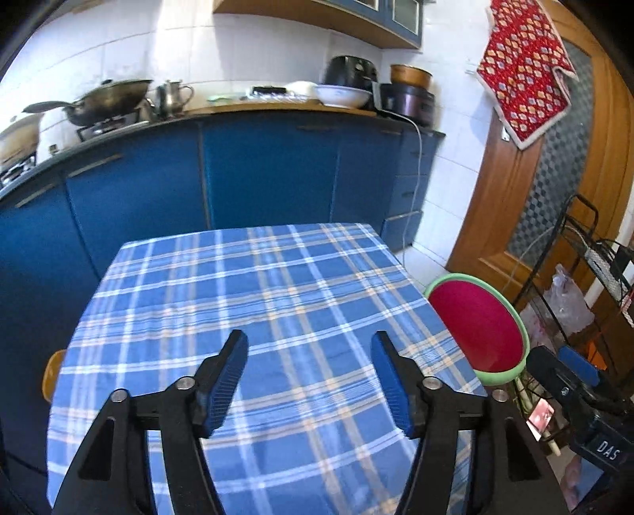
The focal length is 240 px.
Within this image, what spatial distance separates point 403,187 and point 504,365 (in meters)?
1.02

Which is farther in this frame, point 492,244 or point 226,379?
point 492,244

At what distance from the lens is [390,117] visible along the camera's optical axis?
3.228 feet

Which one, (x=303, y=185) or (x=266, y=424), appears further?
(x=303, y=185)

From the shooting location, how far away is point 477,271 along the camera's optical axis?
45.78 inches

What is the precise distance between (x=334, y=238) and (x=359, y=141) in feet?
1.80

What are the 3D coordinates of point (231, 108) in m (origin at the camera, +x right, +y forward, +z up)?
(-0.193, 0.473, 0.391)

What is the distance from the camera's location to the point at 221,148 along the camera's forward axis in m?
0.56

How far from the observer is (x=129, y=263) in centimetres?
38.4

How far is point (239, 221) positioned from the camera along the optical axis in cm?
72.0

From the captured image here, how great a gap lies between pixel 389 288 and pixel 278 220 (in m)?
0.53

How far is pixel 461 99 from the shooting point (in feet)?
2.91

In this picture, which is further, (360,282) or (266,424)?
(360,282)

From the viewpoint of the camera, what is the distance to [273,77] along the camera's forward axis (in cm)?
90.3

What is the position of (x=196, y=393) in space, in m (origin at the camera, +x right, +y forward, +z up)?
(-0.038, 0.068, -0.041)

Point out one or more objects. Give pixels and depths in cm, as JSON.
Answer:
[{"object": "bare tabletop", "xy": [277, 285], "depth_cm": 36.7}, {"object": "small bench", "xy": [253, 300], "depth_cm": 33.9}, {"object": "blue kitchen cabinets", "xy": [269, 174], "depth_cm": 69.0}]

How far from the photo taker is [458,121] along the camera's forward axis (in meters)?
0.97

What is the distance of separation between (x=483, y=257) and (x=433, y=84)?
3.395 ft
